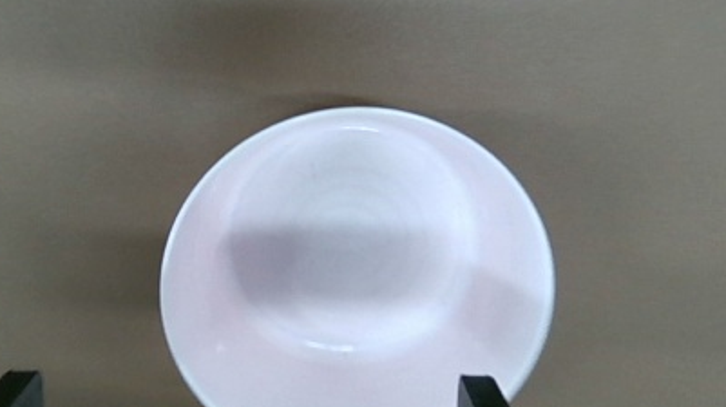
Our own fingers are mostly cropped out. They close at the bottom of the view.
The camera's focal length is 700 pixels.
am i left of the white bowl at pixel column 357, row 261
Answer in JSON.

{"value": true}

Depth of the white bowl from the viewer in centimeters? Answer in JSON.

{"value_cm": 27.0}

